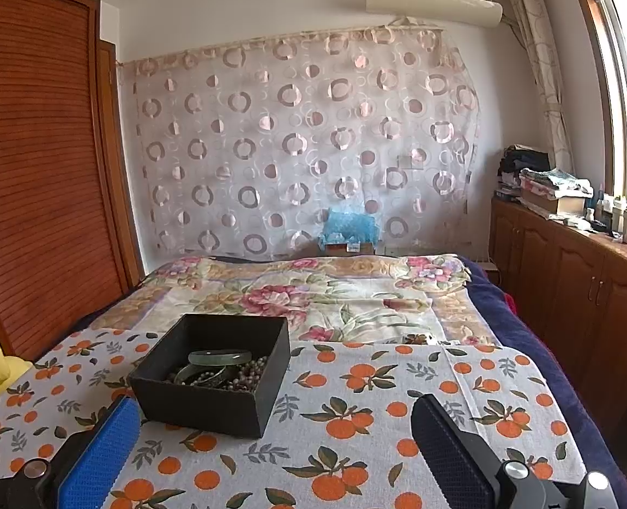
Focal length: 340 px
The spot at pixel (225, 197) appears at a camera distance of 2159 mm.
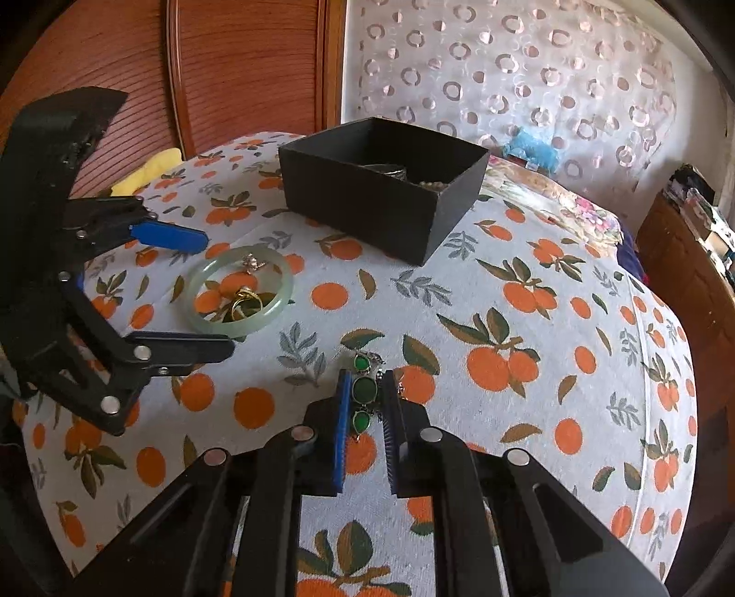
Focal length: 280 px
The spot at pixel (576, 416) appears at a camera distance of 119 mm.
